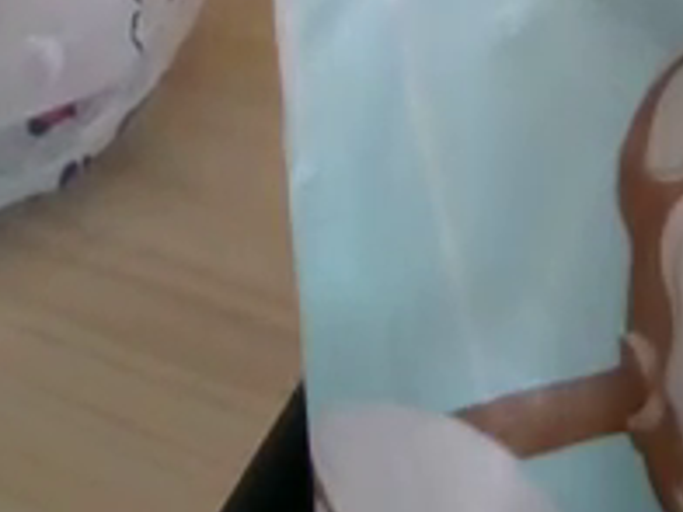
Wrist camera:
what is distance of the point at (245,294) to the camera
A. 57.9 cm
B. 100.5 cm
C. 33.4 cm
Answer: C
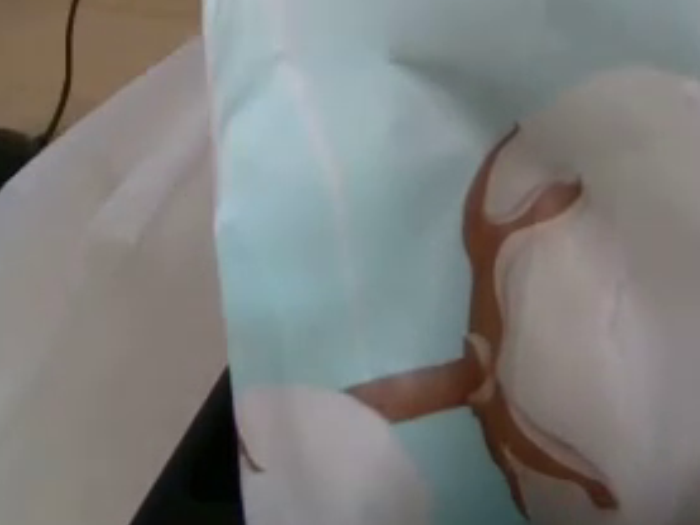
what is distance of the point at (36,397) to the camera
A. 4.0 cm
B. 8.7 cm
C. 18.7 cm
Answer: C
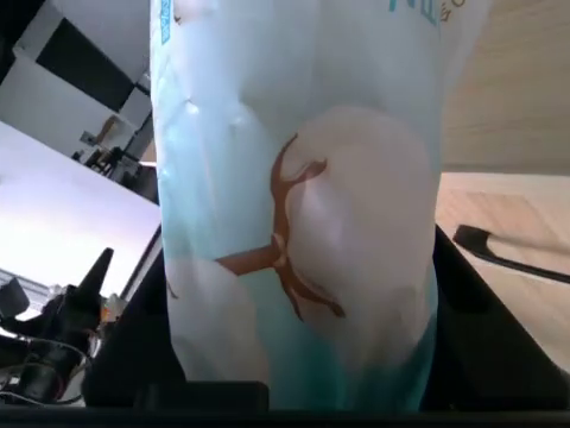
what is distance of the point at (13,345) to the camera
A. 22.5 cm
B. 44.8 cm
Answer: B
